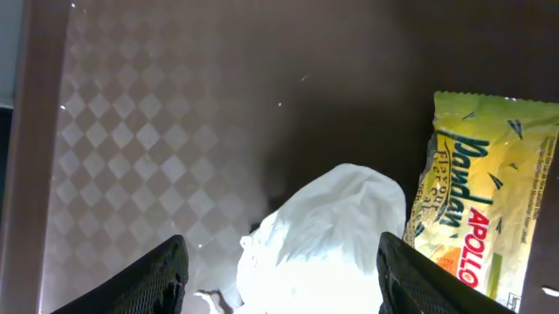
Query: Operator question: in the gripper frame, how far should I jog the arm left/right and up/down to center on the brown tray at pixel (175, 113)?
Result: You'd move 5.8 centimeters left and 2.6 centimeters up.
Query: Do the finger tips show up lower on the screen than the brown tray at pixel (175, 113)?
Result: Yes.
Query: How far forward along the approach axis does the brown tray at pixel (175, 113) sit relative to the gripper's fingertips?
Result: About 8.3 centimeters.
